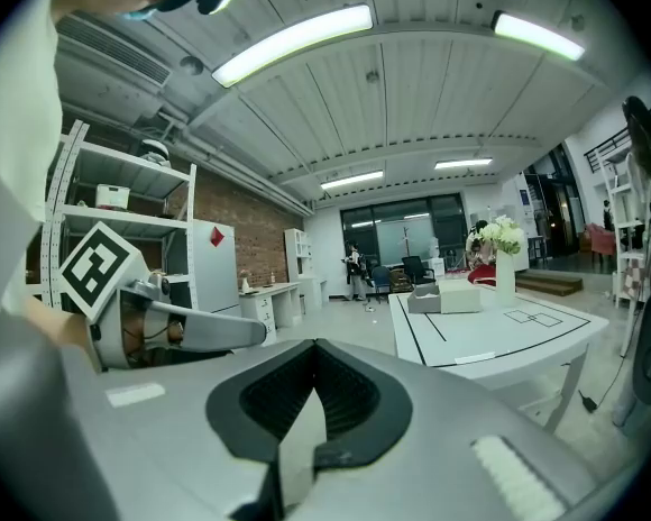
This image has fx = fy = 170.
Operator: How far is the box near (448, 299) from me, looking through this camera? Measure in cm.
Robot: 51.9 centimeters.
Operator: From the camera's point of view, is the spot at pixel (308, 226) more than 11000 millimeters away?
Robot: No.
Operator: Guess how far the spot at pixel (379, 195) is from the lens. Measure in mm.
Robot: 4273 millimeters.
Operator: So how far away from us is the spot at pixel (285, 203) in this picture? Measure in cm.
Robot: 365.9 centimeters.
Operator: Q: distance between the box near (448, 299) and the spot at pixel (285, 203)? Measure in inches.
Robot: 145.5 inches.
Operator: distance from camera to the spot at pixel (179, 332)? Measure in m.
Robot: 0.101 meters.
